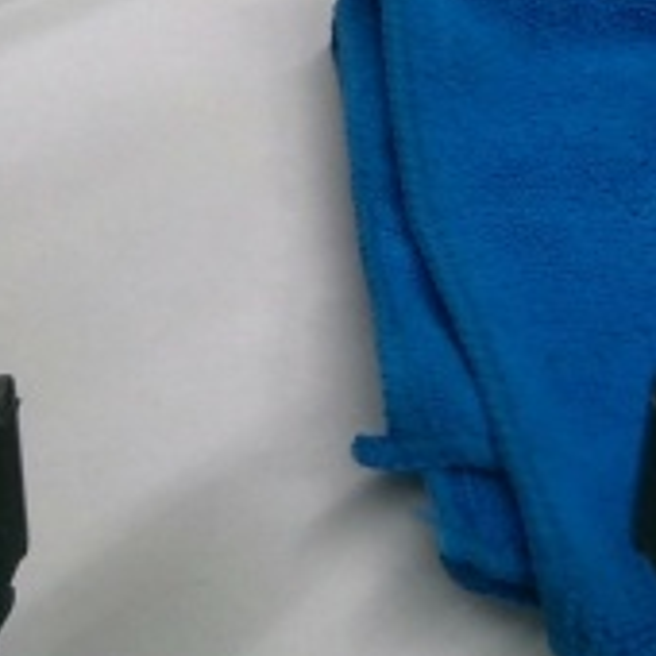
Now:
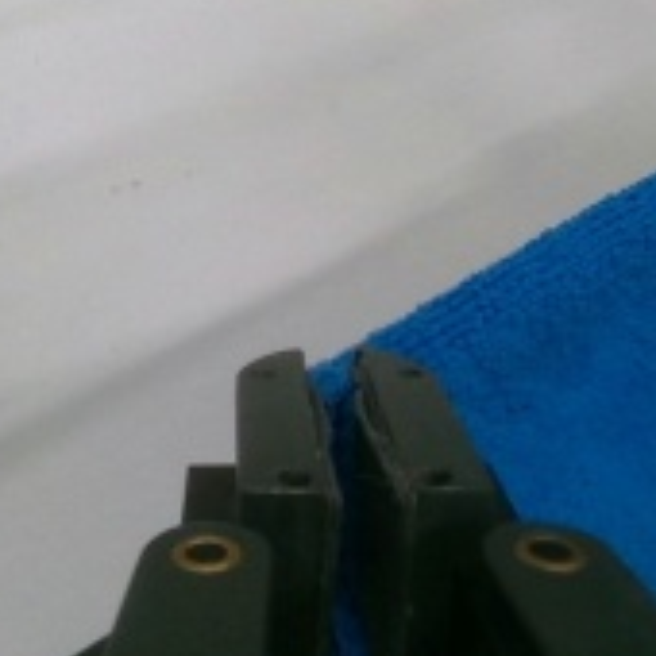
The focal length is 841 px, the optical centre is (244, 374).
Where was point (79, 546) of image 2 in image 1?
[97, 89]
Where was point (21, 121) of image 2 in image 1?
out of view
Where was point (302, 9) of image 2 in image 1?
out of view
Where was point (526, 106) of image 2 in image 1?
out of view
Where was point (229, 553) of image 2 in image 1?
on the gripper
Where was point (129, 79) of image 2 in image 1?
out of view
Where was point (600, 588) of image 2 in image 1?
on the gripper
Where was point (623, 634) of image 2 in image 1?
on the gripper
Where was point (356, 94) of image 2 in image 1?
out of view
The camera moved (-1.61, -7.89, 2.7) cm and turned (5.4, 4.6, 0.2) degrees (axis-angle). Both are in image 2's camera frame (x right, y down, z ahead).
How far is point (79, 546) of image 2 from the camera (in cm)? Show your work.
Match in image 1: (97, 89)
Lens distortion: small
With the camera's turn undone = (97, 89) rotated by (-5.4, -4.6, -0.2) degrees = (30, 171)
Disparity in y = 171 - 546 = -375 px
Pixels from centre = 171 - 374 = -203 px
Depth = (focal length * move down - pixels from centre * move ahead) / disparity = (841 * (-7.89) - (-203) * 2.7) / (-375) = (-6635.49 - (-548.1)) / (-375) = -6087.39 / (-375) = 16.2 cm
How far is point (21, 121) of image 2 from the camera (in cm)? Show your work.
Match in image 1: out of view, so can't triangulate
Depth by eye: about 22.4 cm
